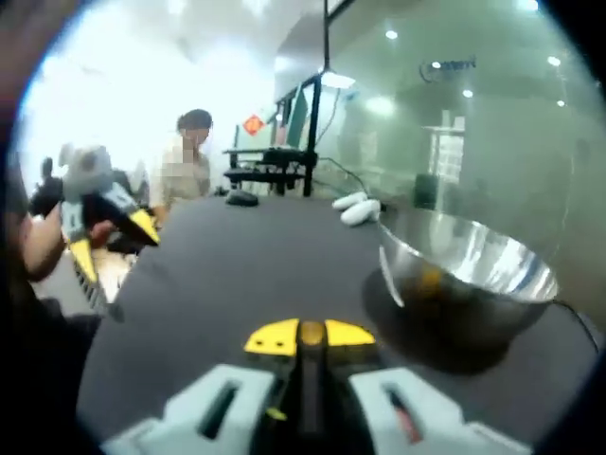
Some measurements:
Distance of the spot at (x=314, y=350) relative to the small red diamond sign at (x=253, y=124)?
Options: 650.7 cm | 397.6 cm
397.6 cm
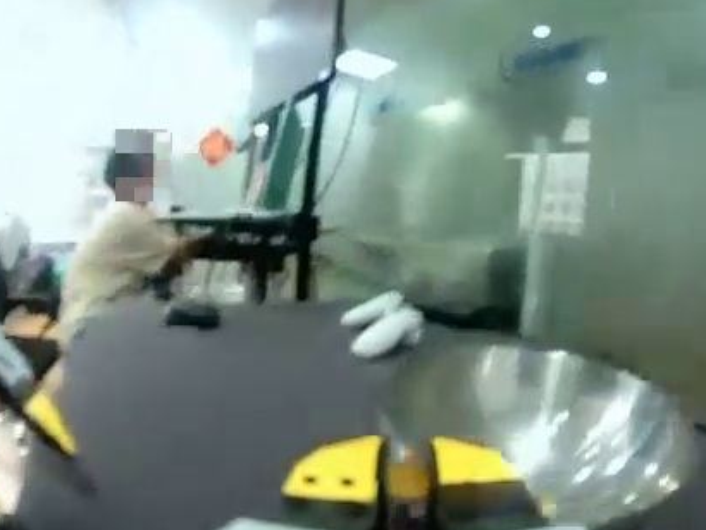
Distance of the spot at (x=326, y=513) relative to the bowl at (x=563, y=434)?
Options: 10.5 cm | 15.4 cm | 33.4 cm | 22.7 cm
22.7 cm
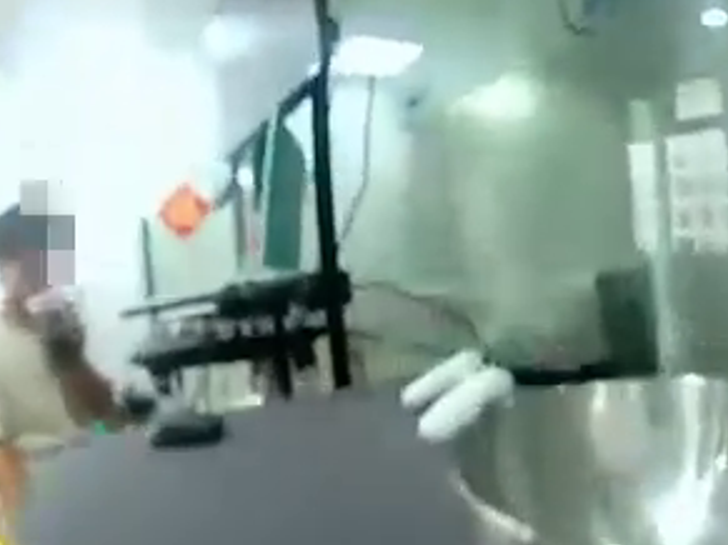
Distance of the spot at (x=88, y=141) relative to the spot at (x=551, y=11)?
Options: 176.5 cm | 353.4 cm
353.4 cm
